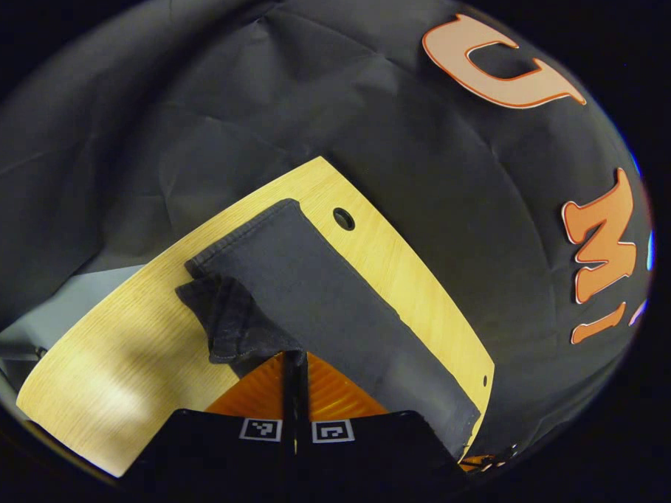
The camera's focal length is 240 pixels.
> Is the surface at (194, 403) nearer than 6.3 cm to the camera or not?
nope
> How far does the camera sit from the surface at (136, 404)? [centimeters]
11.0 cm
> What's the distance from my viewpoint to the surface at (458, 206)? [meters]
0.511 m
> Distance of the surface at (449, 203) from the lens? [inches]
20.6 in
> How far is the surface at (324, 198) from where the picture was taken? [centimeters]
49.1 cm
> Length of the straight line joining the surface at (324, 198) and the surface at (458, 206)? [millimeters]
325 mm
